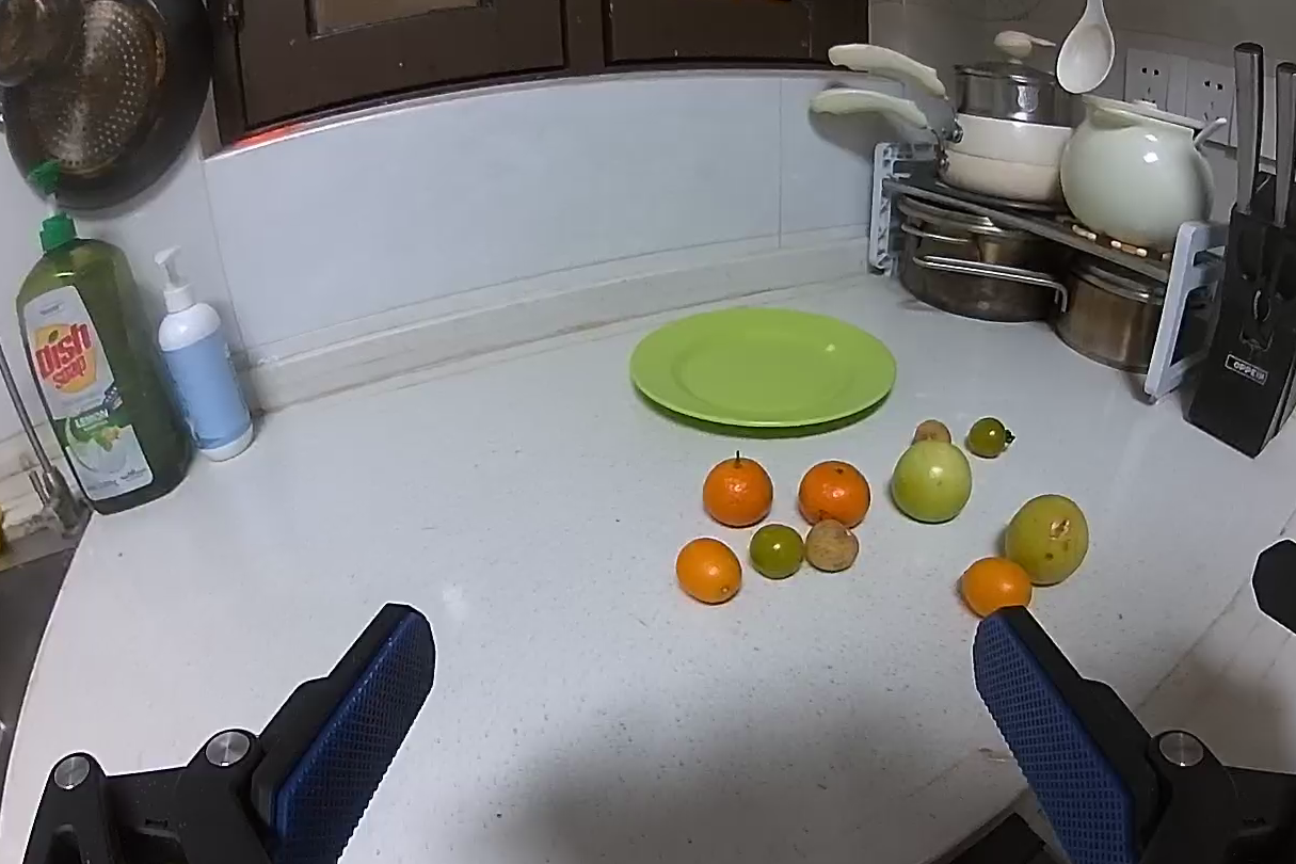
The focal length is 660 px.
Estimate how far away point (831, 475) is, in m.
0.371
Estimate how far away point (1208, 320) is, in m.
0.486
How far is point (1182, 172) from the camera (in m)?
0.420
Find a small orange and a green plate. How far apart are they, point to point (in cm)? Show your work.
Small orange: at (832, 491), depth ≈ 36.6 cm
Green plate: at (750, 366), depth ≈ 56.0 cm
Offset across the image ≈ 9.3 cm
Depth offset = 56.0 - 36.6 = 19.4 cm
Straight-line distance = √(offset across the image² + depth offset²) = √(9.3² + 19.4²) = 21.5 cm
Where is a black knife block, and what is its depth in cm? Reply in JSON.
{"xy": [1265, 318], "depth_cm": 38.2}
